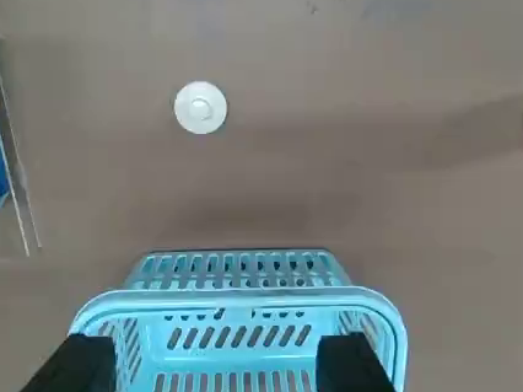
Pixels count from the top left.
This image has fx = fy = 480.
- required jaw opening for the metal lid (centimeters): 6
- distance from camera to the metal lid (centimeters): 54
